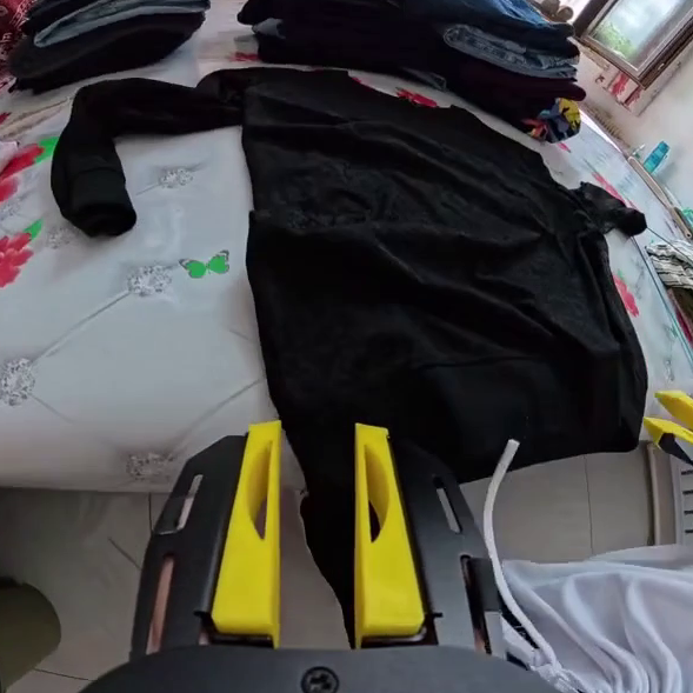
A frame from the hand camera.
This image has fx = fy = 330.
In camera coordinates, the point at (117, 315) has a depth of 20.5 centimeters.
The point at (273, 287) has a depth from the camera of 24.1 centimeters.
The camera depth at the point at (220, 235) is 26.7 centimeters.
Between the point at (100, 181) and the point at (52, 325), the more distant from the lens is the point at (100, 181).
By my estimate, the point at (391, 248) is 29.7 centimeters from the camera.
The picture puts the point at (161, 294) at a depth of 22.2 centimeters.
